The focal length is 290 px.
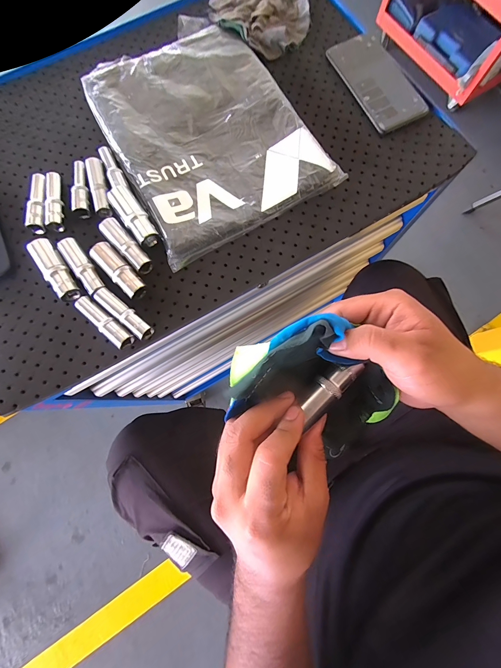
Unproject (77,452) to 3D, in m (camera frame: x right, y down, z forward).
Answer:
(-0.727, 0.500, 1.224)

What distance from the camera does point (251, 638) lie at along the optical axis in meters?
0.213

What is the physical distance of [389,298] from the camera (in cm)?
21.0

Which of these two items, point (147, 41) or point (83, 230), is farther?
point (147, 41)

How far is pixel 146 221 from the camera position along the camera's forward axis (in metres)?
0.359

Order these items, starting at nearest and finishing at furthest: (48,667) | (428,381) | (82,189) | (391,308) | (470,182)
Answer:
(428,381), (391,308), (82,189), (48,667), (470,182)

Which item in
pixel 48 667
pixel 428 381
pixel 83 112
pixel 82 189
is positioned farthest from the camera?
pixel 48 667

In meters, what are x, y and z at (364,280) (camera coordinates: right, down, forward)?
(0.196, -0.091, 0.498)

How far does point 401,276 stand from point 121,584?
147.3 centimetres

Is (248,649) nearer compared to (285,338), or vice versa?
(285,338)

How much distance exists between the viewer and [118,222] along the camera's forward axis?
0.359 metres

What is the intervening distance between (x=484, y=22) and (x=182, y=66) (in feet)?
5.948

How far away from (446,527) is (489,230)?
170.1cm

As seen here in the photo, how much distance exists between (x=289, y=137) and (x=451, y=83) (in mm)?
1787

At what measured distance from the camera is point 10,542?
1.182 meters

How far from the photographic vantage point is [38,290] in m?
0.358

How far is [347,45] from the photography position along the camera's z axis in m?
0.427

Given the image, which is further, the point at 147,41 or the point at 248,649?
the point at 147,41

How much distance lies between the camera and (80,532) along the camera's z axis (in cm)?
116.2

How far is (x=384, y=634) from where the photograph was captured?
210 millimetres

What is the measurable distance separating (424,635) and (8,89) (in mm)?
772

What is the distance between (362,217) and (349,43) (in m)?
0.277

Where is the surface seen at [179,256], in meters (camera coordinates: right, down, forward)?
(-0.087, -0.095, 0.355)
